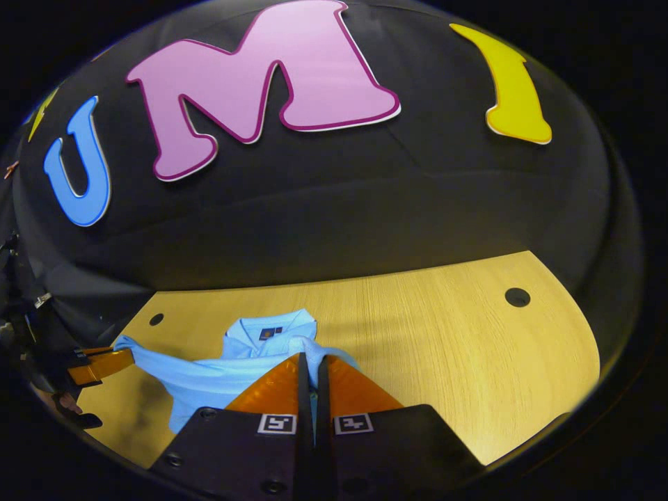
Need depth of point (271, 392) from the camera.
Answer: Roughly 82 mm.
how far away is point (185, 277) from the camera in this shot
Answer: Roughly 452 mm.
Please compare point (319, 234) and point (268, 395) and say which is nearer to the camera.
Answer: Point (268, 395).
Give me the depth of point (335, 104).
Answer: Roughly 224 mm.
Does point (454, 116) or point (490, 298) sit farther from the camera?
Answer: Point (490, 298).
